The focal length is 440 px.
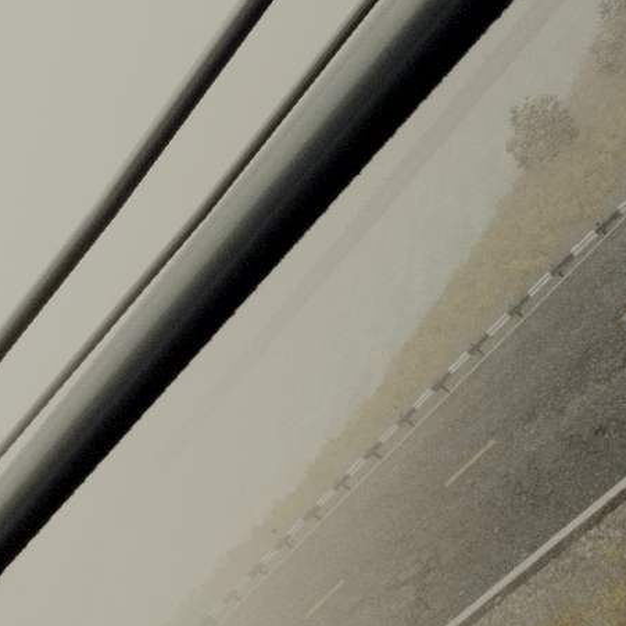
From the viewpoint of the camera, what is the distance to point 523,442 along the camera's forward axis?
12.9 m

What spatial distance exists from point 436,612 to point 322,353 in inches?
916

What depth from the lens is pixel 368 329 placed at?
97.2ft

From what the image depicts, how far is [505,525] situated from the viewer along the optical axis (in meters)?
11.7

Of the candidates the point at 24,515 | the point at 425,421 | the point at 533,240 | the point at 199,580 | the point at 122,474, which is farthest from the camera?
the point at 122,474

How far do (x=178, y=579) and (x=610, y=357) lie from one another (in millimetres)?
30512

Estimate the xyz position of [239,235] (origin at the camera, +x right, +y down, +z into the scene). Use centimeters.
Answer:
(-7, -7, 41)

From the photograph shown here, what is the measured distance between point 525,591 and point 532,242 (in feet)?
44.5

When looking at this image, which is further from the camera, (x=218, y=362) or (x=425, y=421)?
(x=218, y=362)

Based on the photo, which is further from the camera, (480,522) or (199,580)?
(199,580)

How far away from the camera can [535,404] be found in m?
13.4

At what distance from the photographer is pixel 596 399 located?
11812 millimetres

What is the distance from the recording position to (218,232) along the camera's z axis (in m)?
0.42

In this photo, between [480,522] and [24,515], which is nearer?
[24,515]

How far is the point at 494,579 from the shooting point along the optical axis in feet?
36.4

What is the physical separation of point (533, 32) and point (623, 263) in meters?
34.1

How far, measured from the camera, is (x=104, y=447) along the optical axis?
514mm

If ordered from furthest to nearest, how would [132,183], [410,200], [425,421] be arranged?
[410,200] > [425,421] > [132,183]
